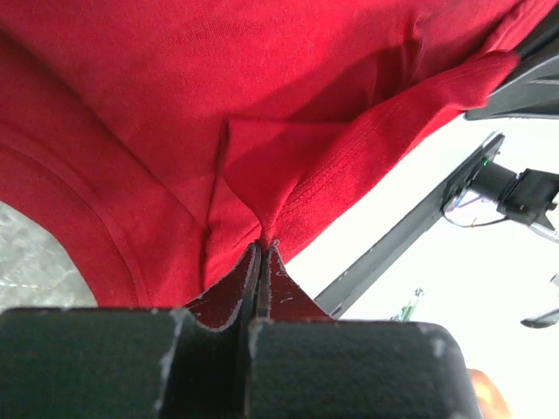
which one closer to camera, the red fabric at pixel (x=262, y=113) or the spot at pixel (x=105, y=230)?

the spot at pixel (x=105, y=230)

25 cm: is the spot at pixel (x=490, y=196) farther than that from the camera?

yes

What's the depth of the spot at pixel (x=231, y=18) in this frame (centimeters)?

14.2 cm

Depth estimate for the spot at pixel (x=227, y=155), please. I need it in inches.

7.0 in

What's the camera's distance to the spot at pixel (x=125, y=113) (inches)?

5.2 in

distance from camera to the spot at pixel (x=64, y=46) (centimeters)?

10.6 cm

